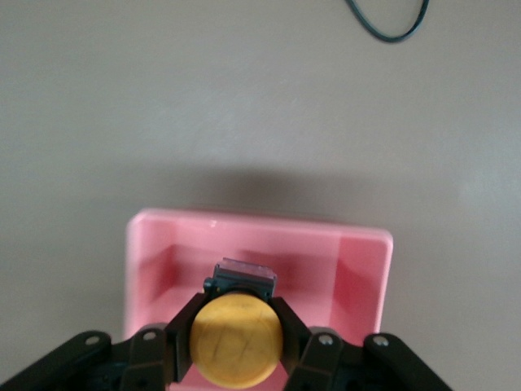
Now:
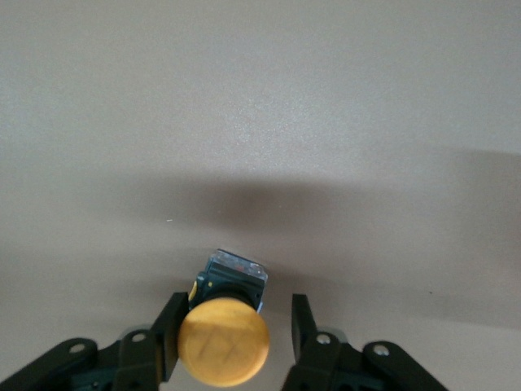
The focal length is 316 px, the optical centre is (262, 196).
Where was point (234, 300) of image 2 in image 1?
moved
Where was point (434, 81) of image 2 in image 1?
[45, 140]
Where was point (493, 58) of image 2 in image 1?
[91, 120]
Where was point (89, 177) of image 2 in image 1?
out of view
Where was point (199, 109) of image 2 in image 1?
out of view
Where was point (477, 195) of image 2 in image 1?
[94, 231]
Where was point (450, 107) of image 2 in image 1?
[61, 160]
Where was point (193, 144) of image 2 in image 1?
out of view
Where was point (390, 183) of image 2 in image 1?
[20, 223]
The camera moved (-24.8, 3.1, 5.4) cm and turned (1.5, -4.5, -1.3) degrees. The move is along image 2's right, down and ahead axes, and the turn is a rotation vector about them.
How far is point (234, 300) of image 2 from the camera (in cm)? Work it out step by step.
Same point in image 1: it moved, so can't triangulate
Depth ≈ 13.0 cm
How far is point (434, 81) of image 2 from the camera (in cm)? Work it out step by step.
Same point in image 1: (45, 140)
Lens distortion: small
With the camera's turn undone = (45, 140) rotated by (-1.5, 4.5, 1.3) degrees = (82, 147)
Disparity in x = 82 − 434 = -352 px
Pixels from centre = 82 − 262 = -180 px
Depth = (focal length × move right − pixels from centre × move ahead) / disparity = (316 × (-24.8) − (-180) × 5.4) / (-352) = (-7836.8 − (-972)) / (-352) = -6864.8 / (-352) = 19.5 cm
